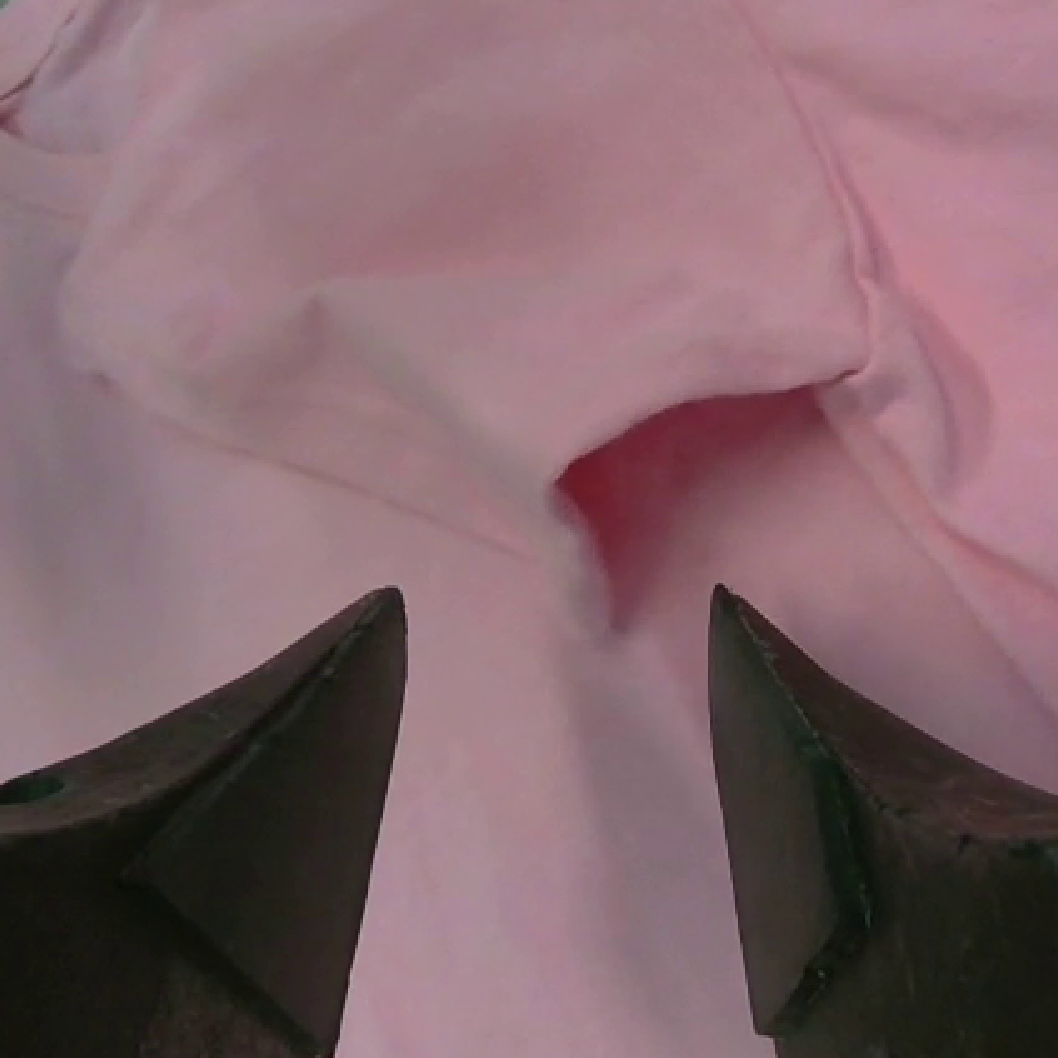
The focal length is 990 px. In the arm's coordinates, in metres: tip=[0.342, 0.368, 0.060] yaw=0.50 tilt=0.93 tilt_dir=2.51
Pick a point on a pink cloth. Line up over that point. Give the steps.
Pink cloth: pixel (549, 266)
Where the gripper would land: (667, 580)
Offset right in the image ~ -0.022 m
Offset up in the image ~ 0.059 m
Image right, in the arm's axes = (cos(yaw), sin(yaw)) = (cos(0.50), sin(0.50)) = (0.878, 0.479)
Image up, in the arm's axes = (-sin(yaw), cos(yaw)) = (-0.479, 0.878)
Move = offset right * image right + offset up * image up = -0.022 * (0.878, 0.479) + 0.059 * (-0.479, 0.878) = (-0.048, 0.041) m
New position = tip + move = (0.342, 0.368) + (-0.048, 0.041) = (0.294, 0.409) m
Length of the move = sqrt((-0.048)**2 + 0.041**2) = 0.063 m
Lined up before moving (within 0.02 m)? 0.063 >= 0.02, so no
